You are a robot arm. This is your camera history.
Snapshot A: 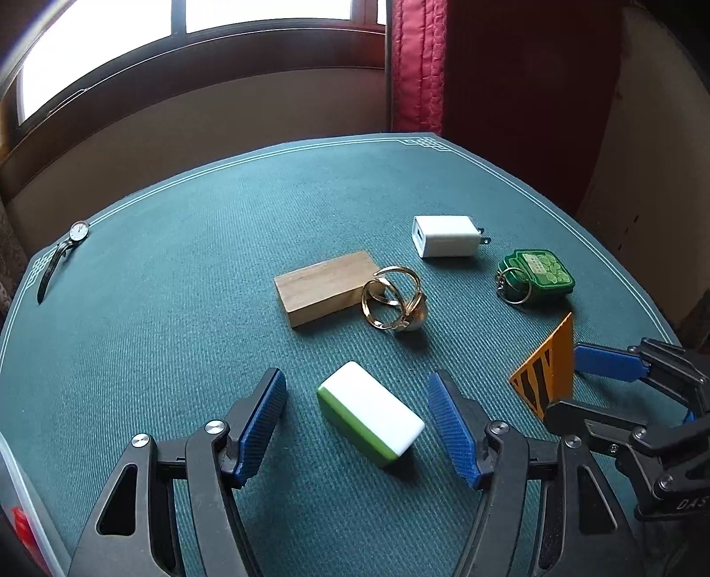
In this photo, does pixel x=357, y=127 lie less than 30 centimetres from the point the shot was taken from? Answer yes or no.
no
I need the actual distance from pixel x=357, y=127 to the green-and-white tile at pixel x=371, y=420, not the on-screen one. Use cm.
71.1
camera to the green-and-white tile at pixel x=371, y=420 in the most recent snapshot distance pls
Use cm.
8.7
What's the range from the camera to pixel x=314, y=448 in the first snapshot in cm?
10.4
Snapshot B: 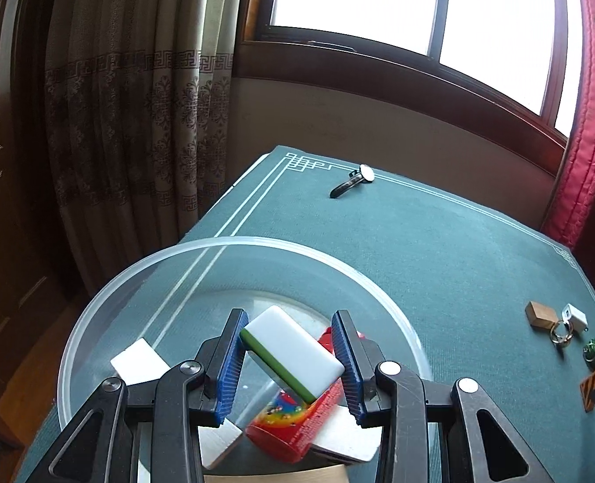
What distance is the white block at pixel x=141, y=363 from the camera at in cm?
13.0
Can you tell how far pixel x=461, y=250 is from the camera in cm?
31.0
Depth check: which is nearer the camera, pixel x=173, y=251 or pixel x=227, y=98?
pixel x=173, y=251
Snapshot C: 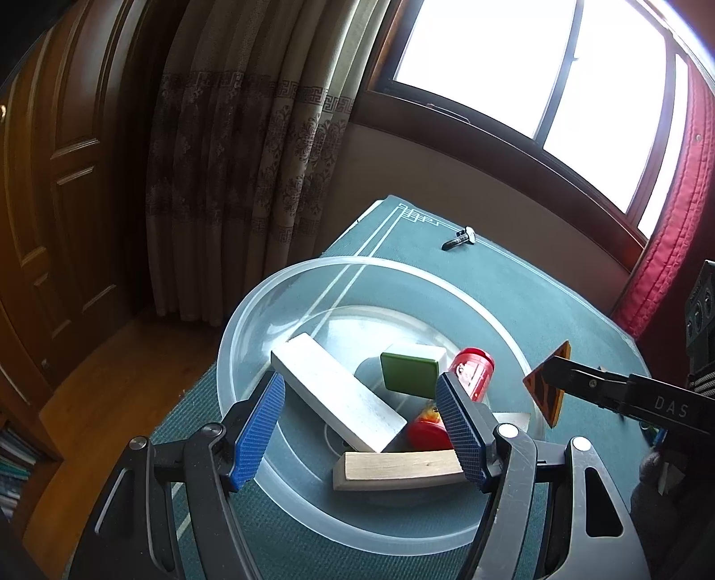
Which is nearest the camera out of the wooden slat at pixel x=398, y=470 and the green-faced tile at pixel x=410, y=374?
wooden slat
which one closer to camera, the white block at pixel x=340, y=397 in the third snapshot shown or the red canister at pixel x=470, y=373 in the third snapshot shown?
white block
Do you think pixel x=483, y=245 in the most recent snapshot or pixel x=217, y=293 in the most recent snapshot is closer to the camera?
pixel x=483, y=245 in the most recent snapshot
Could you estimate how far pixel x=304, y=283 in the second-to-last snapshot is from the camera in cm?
21.4
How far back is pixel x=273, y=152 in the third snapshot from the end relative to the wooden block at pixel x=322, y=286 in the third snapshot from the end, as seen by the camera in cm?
17.5
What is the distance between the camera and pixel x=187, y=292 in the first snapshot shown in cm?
15.7
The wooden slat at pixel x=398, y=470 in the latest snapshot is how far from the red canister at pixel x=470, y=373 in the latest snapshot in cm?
8.9
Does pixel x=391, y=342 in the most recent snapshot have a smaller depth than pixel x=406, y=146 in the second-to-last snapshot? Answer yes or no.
yes
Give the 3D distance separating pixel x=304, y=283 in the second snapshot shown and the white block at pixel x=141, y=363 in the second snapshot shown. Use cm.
13.6
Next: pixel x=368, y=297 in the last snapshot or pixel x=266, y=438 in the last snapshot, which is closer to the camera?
pixel x=266, y=438 in the last snapshot
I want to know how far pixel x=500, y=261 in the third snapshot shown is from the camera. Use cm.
44.3
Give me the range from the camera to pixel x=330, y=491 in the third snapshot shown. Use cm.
11.8
